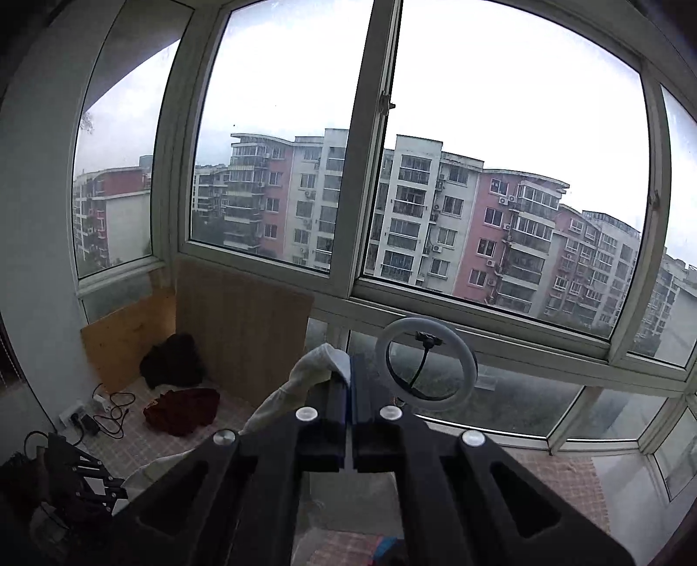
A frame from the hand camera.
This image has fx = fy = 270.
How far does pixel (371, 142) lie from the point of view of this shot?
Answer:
56.1 cm.
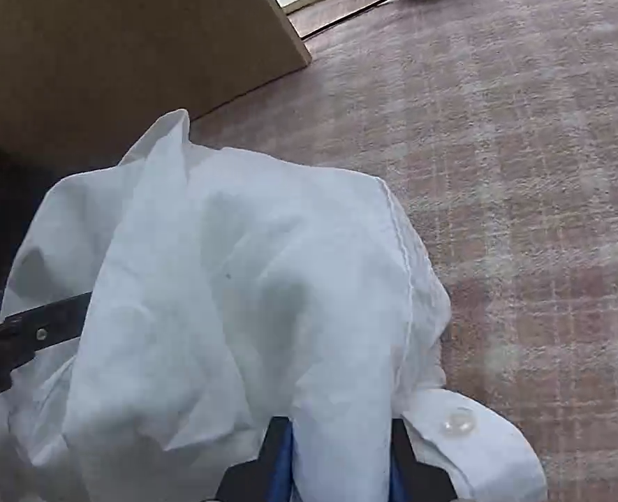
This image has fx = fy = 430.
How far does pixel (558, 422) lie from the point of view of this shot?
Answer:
13.0 cm.
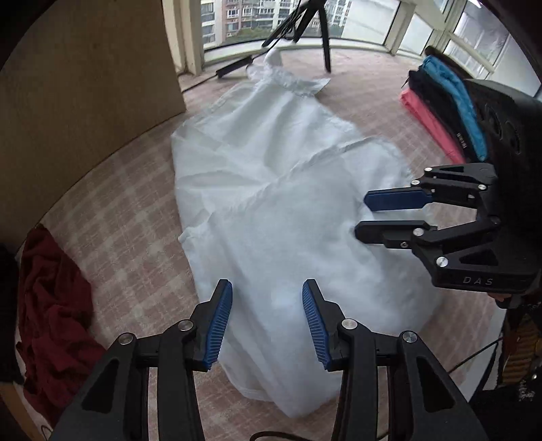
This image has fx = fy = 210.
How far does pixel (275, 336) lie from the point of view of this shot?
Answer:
11.5 cm.
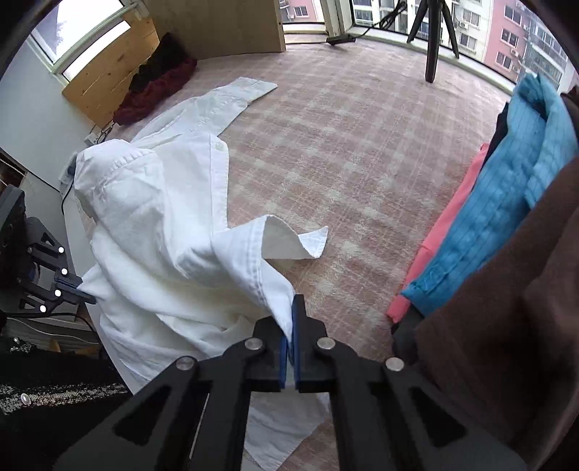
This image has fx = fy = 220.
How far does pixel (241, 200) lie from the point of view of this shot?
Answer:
23.7 cm.
